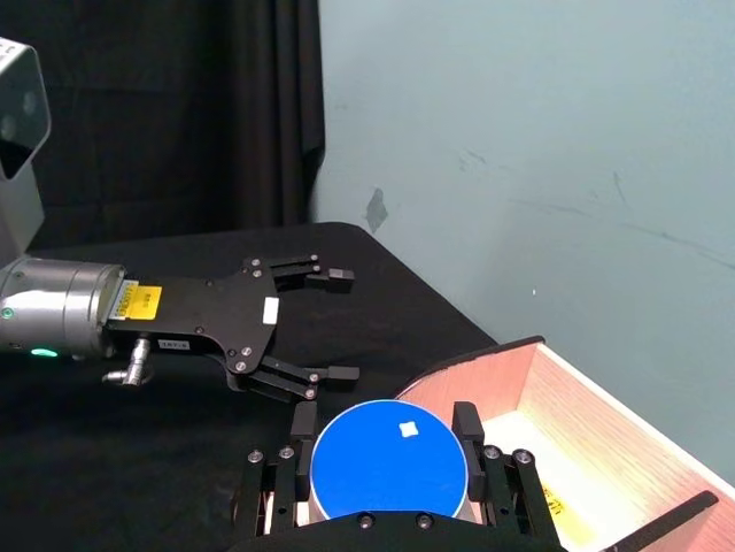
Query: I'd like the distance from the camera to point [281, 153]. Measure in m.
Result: 0.866 m
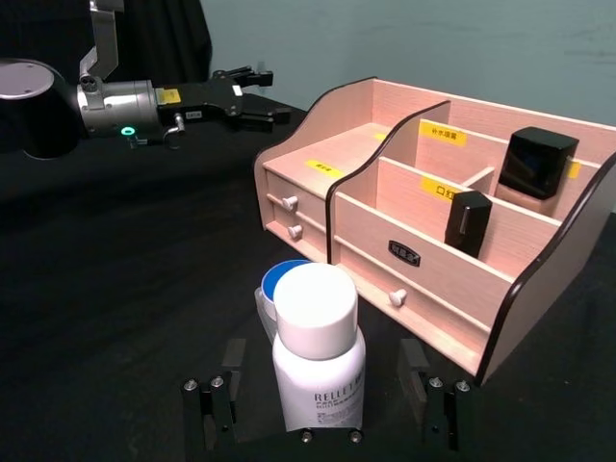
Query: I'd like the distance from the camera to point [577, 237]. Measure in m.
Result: 0.270 m
